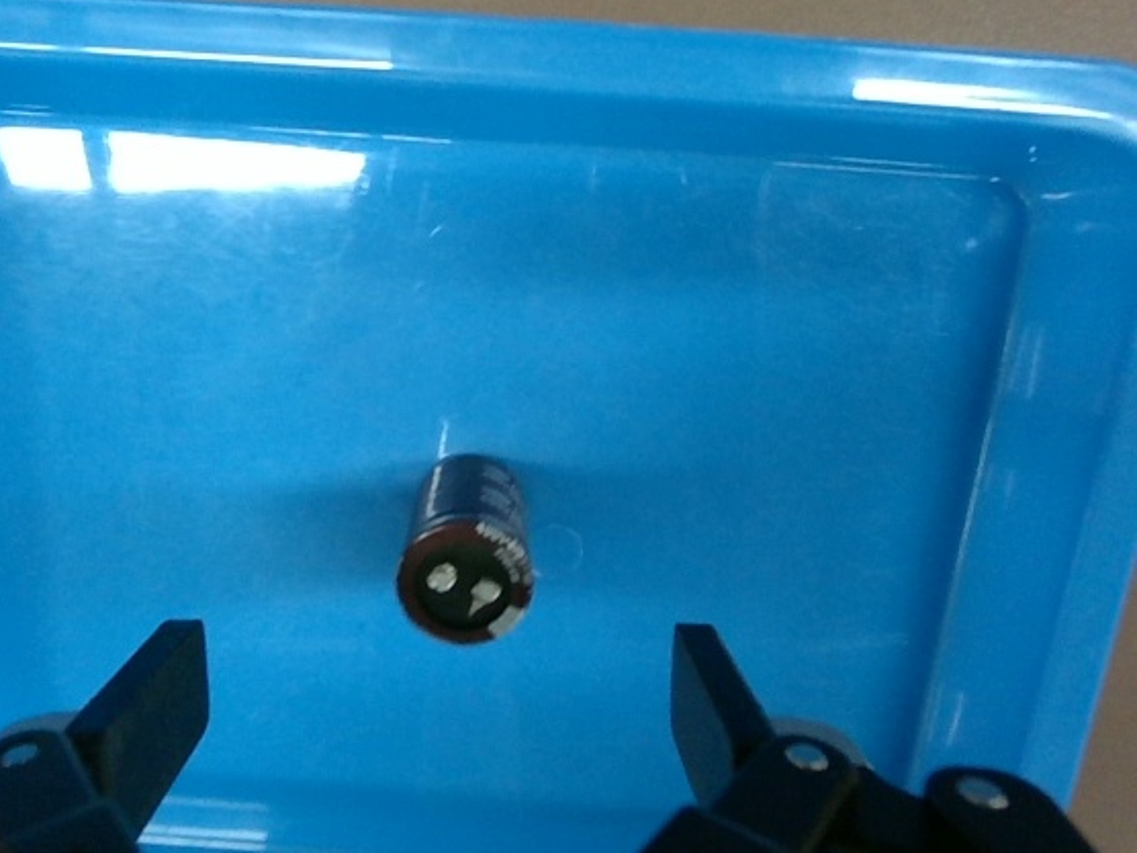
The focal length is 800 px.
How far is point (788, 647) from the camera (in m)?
0.228
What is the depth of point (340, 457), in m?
0.217
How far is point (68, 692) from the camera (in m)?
0.234
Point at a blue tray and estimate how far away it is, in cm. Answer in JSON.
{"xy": [780, 305], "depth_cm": 20.6}
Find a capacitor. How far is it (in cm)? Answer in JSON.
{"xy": [467, 565], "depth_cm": 17.3}
